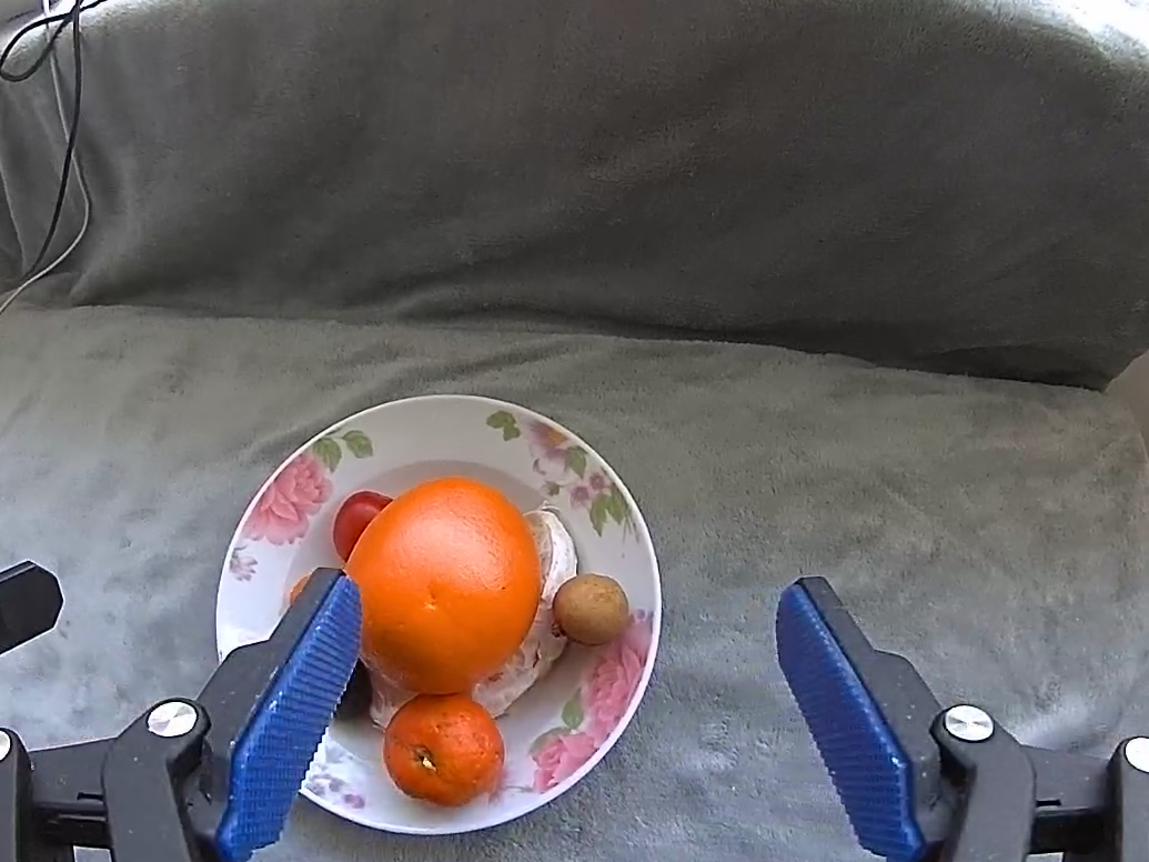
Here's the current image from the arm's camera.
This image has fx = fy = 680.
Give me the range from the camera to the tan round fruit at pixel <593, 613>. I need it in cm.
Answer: around 22.5 cm
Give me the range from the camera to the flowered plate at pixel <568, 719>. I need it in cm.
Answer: around 22.9 cm
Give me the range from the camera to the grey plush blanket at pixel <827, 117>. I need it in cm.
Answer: around 22.8 cm
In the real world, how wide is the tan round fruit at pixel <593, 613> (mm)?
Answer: around 27 mm
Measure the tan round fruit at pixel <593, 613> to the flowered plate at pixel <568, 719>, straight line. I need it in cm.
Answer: around 4.4 cm
